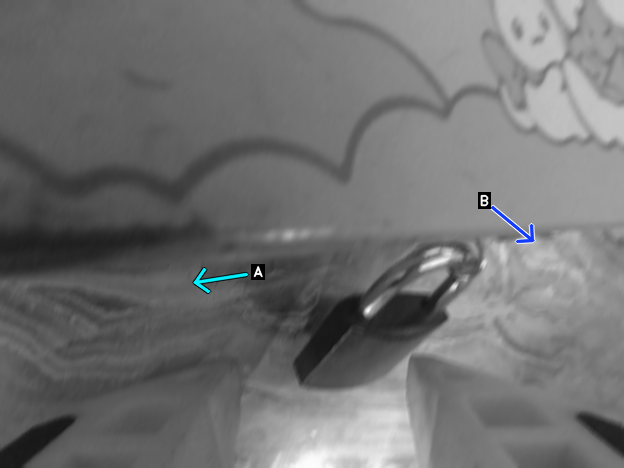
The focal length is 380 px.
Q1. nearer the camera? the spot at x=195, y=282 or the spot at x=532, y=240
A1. The spot at x=195, y=282

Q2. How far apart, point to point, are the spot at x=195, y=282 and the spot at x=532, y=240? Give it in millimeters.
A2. 146mm

